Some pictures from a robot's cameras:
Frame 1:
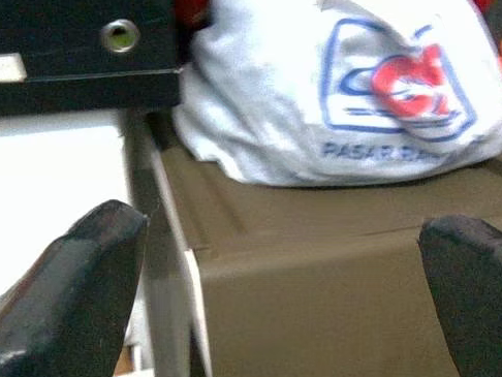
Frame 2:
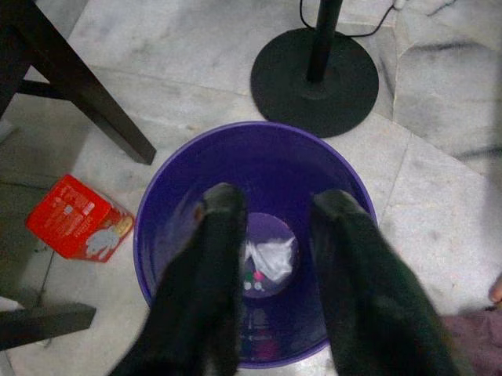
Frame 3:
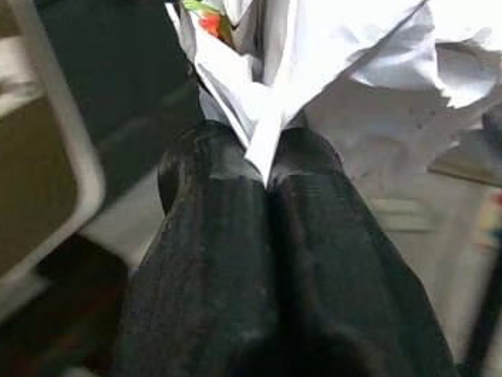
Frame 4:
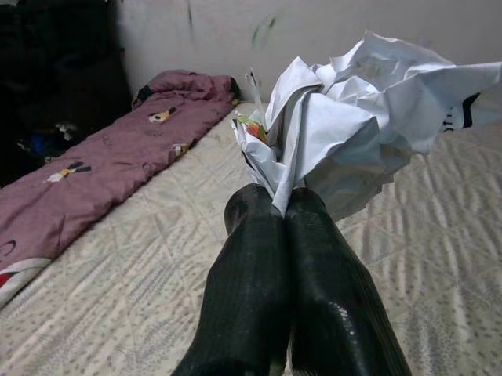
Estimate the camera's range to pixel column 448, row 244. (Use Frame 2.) 629 millimetres.
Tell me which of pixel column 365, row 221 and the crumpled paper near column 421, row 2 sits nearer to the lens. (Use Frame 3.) Pixel column 365, row 221.
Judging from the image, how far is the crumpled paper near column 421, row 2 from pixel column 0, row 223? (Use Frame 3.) 389 millimetres.
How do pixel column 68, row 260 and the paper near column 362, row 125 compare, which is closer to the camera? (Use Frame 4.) The paper near column 362, row 125.
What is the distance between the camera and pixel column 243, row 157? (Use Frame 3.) 80 millimetres.
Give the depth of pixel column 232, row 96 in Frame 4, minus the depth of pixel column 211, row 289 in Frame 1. 1036 millimetres.
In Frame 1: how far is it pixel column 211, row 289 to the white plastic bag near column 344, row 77 224 millimetres.
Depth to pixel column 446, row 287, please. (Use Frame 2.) 609 millimetres.
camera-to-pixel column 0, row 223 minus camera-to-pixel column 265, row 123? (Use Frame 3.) 336 millimetres.
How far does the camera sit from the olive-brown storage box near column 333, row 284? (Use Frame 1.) 276 millimetres.
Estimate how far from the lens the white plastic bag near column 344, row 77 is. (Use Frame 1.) 372 millimetres.
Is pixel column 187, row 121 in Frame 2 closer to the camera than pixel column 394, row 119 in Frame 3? Nope.
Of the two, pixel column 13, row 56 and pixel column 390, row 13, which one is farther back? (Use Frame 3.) Pixel column 13, row 56.
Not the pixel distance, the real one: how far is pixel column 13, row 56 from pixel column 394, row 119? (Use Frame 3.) 369 millimetres.
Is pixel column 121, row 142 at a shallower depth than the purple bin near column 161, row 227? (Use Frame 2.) Nope.
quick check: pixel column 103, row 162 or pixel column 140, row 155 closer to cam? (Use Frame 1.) Pixel column 103, row 162.
